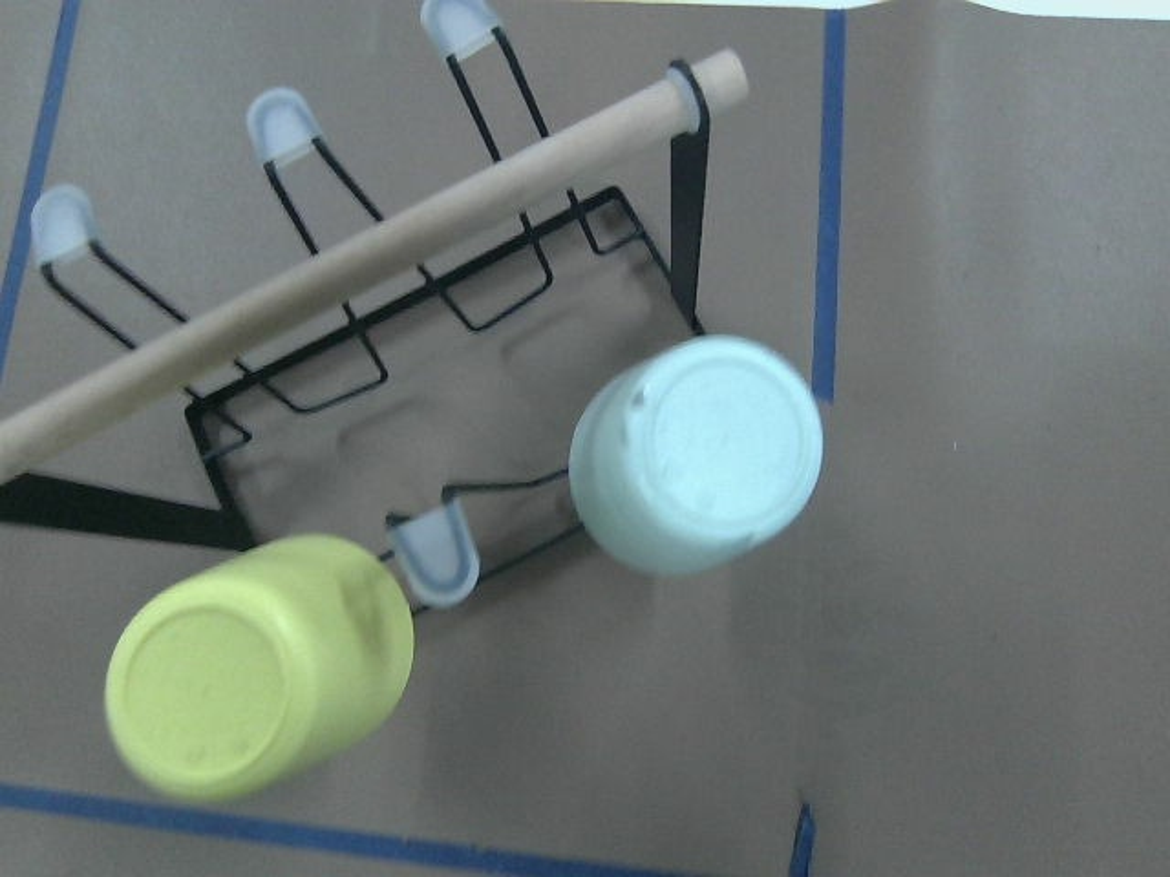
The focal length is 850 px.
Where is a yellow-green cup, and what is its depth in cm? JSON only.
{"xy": [262, 665], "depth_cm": 22.6}
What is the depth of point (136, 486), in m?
0.41
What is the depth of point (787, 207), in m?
0.41
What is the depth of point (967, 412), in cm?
38.3
